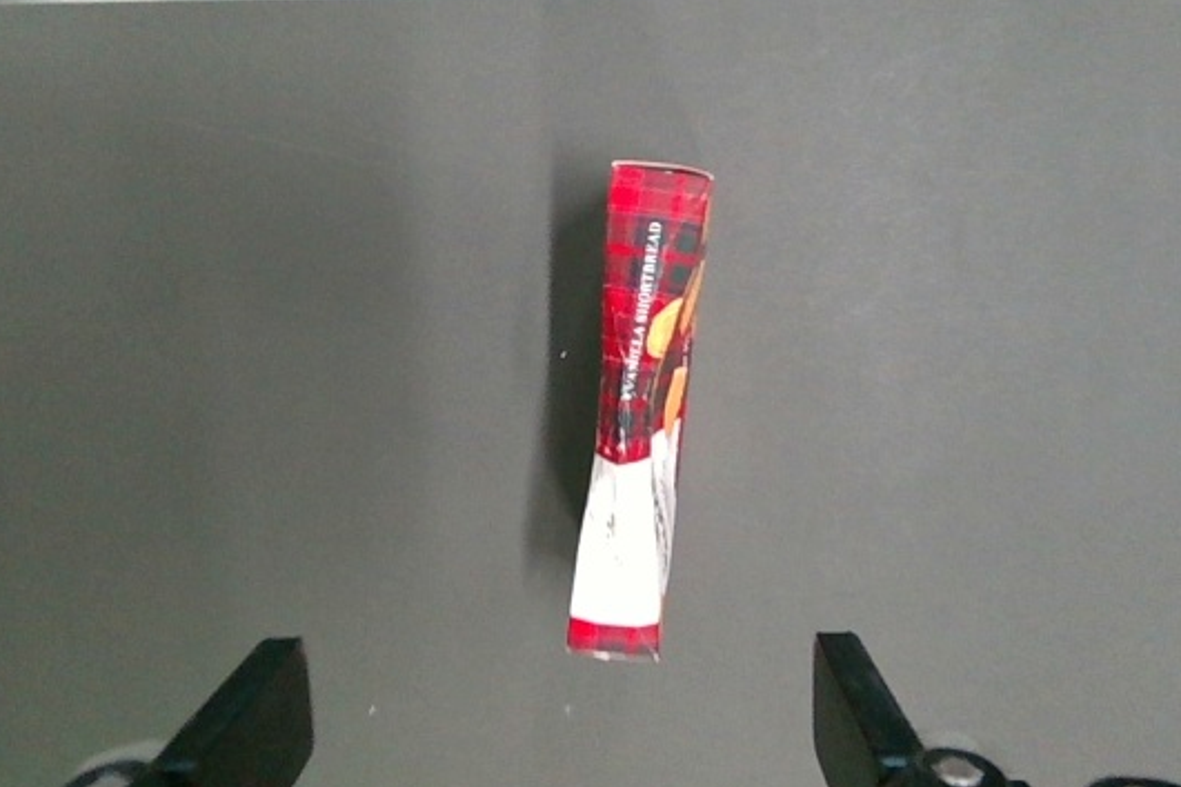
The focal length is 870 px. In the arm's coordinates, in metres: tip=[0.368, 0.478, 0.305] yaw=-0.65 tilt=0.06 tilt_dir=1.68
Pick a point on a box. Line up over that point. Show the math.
Box: at (639, 410)
Where the gripper would land: (606, 438)
Offset right in the picture ≈ 0.014 m
Offset up in the picture ≈ 0.012 m
Picture right, in the arm's axes = (cos(yaw), sin(yaw)) = (cos(-0.65), sin(-0.65)) = (0.796, -0.605)
Picture up, in the arm's axes = (-sin(yaw), cos(yaw)) = (0.605, 0.796)
Move = offset right × picture right + offset up × picture up = 0.014 × (0.796, -0.605) + 0.012 × (0.605, 0.796) = (0.018, 0.001) m
Goal = tip + move = (0.368, 0.478) + (0.018, 0.001) = (0.386, 0.479) m
Distance to move = √(0.018² + 0.001²) = 0.018 m
Lined up to begin with (within 0.02 m)? 0.018 < 0.02, so yes
